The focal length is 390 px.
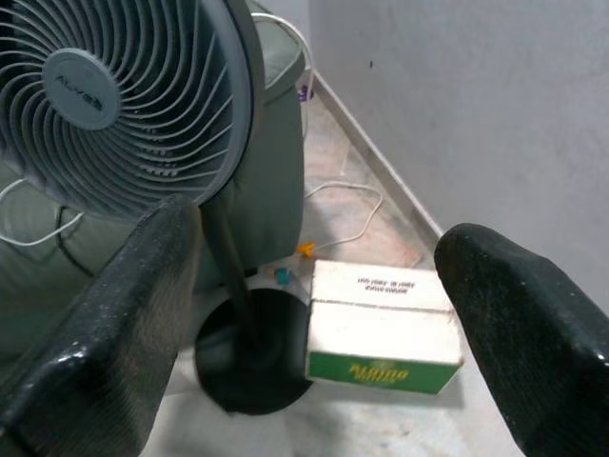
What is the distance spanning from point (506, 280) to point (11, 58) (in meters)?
0.370

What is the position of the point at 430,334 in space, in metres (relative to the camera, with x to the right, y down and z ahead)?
(0.224, 0.198, 0.697)

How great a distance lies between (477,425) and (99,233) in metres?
0.772

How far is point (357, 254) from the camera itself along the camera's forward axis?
1.013m

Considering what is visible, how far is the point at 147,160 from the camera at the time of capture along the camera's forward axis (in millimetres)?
331

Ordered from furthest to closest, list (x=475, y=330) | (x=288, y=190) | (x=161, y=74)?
(x=288, y=190), (x=161, y=74), (x=475, y=330)

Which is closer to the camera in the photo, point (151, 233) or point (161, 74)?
point (151, 233)

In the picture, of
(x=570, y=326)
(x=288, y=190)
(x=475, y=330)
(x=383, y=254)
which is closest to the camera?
(x=570, y=326)

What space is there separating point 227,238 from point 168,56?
0.350 meters

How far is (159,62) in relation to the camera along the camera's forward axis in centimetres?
28.1

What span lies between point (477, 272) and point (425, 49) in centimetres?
82.8

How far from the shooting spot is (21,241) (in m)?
0.608

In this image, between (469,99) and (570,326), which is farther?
(469,99)

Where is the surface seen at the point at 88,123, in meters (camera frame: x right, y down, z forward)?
(-0.174, -0.081, 0.304)

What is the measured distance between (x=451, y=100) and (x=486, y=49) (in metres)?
0.132

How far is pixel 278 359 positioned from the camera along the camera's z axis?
843 millimetres

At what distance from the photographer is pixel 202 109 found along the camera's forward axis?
29.6 cm

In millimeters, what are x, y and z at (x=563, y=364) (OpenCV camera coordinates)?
(40, 22, 60)

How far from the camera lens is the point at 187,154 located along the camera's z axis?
318mm

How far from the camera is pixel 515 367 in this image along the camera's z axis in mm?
72

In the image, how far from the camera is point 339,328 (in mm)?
706

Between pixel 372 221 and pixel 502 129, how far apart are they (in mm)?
475

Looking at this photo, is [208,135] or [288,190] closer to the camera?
[208,135]
